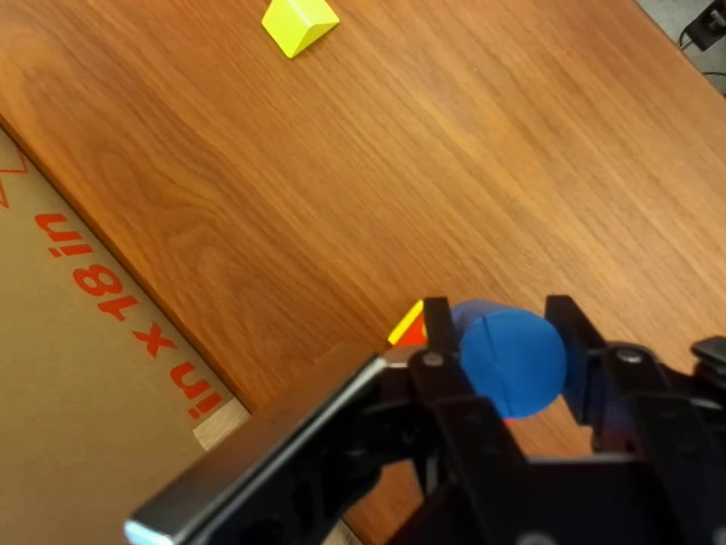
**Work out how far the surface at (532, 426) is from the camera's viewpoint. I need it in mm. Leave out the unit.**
93

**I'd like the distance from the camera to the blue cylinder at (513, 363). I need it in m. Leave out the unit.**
0.141

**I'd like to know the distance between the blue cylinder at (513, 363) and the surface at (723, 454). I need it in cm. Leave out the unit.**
6.2

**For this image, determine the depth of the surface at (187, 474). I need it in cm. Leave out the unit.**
9.3

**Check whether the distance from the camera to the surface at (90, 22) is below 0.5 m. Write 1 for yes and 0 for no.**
1

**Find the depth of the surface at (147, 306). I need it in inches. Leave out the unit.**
14.9

